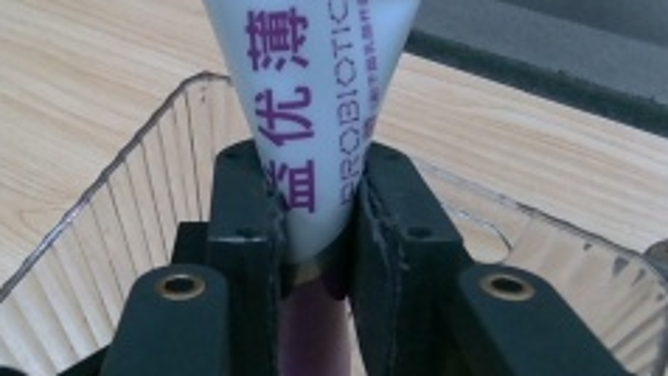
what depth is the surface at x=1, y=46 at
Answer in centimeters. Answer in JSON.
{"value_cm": 31.4}
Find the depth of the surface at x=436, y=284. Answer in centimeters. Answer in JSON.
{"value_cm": 7.8}
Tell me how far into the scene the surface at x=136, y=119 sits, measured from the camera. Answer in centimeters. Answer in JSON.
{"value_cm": 29.1}
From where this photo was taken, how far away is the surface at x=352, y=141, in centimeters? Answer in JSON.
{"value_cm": 8.6}
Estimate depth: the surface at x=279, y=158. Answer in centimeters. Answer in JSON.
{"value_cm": 8.5}
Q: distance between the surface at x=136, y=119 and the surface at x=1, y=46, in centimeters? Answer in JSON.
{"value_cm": 10.0}
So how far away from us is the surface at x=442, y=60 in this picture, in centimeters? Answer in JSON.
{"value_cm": 134.4}
